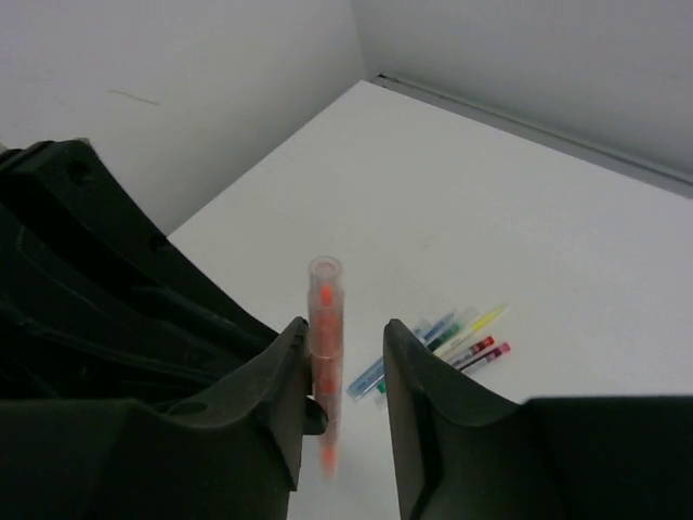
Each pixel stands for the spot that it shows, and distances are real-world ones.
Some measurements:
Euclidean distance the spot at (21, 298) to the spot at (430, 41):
75.6 centimeters.
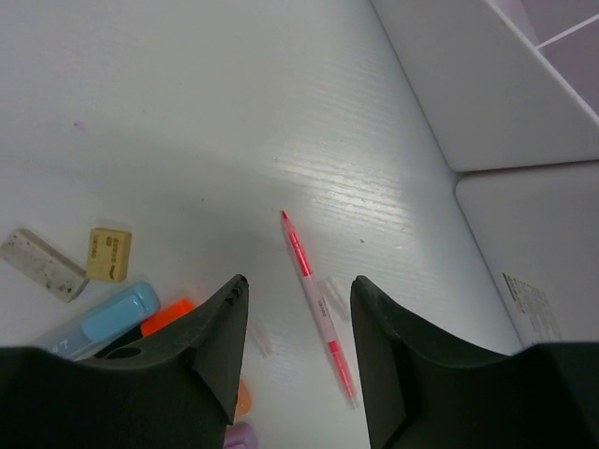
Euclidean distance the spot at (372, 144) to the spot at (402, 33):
6.8 centimeters.
